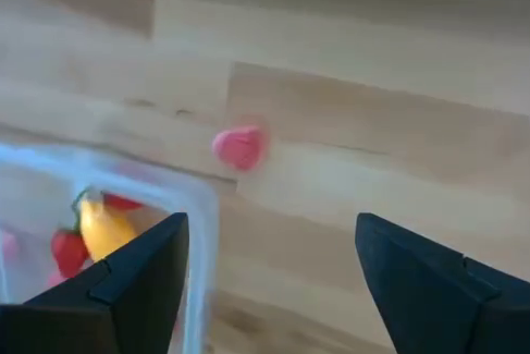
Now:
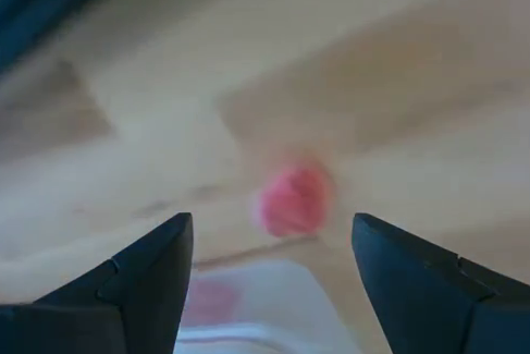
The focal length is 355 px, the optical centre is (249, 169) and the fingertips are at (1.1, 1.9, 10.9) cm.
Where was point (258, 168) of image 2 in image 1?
[230, 118]
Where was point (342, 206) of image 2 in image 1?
[266, 168]
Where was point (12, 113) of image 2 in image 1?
out of view
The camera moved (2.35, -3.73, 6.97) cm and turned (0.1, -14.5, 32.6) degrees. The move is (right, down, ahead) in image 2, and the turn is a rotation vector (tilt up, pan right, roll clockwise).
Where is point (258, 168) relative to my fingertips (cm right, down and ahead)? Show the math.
Match in image 1: (230, 118)
Lens distortion: small
Corrected for the turn = (230, 118) rotated by (-0.1, 14.5, -32.6) degrees = (291, 111)
Parallax in y = 111 - 168 = -57 px
Pixels from centre = 111 - 169 = -58 px
Depth = (focal length * move down - pixels from centre * move ahead) / parallax = (355 * (-3.73) - (-58) * 6.97) / (-57) = (-1324.15 - (-404.26)) / (-57) = -919.89 / (-57) = 16.1 cm
Right of the camera = (x - centre x) * depth / focal length = (258 - 249) * 16.1 / 355 = 0.4 cm
Down from the camera = (y - centre y) * depth / focal length = (168 - 169) * 16.1 / 355 = 0.0 cm
From the fingertips = (right, down, depth) - fingertips = (0.4, 0.0, 16.1) - (1.1, 1.9, 10.9) = (-0.7, -1.9, 5.2) cm
If I closed now, would that point be between the fingertips? no
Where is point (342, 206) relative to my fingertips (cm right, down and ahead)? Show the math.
Match in image 1: (266, 168)
Lens distortion: small
Corrected for the turn = (266, 168) rotated by (-0.1, 14.5, -32.6) degrees = (351, 133)
Parallax in y = 133 - 206 = -73 px
Pixels from centre = 133 - 169 = -36 px
Depth = (focal length * move down - pixels from centre * move ahead) / parallax = (355 * (-3.73) - (-36) * 6.97) / (-73) = (-1324.15 - (-250.92)) / (-73) = -1073.23 / (-73) = 14.7 cm
Right of the camera = (x - centre x) * depth / focal length = (342 - 249) * 14.7 / 355 = 3.9 cm
Down from the camera = (y - centre y) * depth / focal length = (206 - 169) * 14.7 / 355 = 1.5 cm
From the fingertips = (right, down, depth) - fingertips = (3.9, 1.5, 14.7) - (1.1, 1.9, 10.9) = (2.8, -0.4, 3.8) cm
If I closed now, would that point be between the fingertips? no
